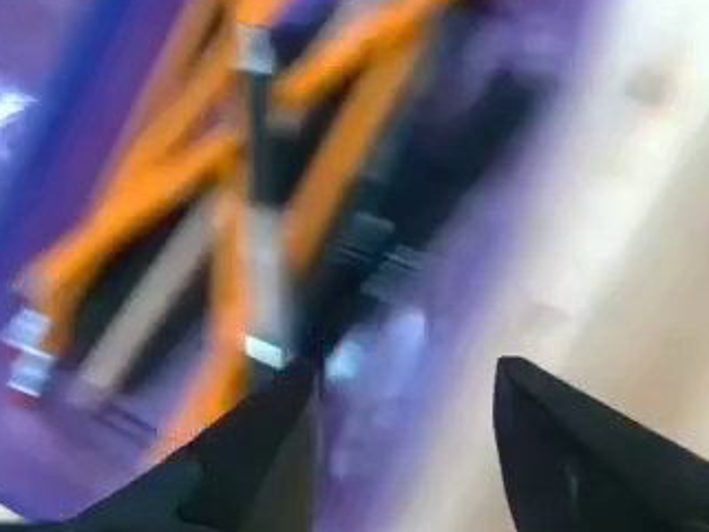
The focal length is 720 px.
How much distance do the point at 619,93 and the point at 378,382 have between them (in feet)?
0.35

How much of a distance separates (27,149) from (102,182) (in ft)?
0.12

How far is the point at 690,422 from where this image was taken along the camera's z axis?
0.18m

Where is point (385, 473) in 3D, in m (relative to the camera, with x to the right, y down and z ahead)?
(0.008, 0.058, 0.199)

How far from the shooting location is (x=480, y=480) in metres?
0.19

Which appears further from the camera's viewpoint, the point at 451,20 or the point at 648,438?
the point at 451,20

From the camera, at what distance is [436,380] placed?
0.660ft

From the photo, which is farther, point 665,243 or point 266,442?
point 665,243

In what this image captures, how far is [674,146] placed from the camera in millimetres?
198

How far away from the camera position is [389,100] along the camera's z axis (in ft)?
0.66

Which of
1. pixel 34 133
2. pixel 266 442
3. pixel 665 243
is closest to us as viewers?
pixel 266 442

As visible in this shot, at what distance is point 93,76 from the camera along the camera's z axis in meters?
0.22

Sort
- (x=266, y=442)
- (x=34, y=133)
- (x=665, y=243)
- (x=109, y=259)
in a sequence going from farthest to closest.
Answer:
(x=34, y=133) → (x=109, y=259) → (x=665, y=243) → (x=266, y=442)

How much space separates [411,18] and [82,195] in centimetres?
11.2

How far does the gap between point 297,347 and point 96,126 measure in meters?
0.09

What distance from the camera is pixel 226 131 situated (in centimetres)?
20.8

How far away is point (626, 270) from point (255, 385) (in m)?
0.10

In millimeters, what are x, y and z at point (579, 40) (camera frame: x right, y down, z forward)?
(63, -63, 202)

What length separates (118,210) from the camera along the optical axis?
8.37 inches

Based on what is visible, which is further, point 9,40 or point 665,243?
point 9,40

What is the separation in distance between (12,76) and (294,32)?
0.11 meters

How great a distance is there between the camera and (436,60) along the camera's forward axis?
203 millimetres

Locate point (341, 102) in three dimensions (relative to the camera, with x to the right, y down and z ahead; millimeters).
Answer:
(-4, -46, 202)
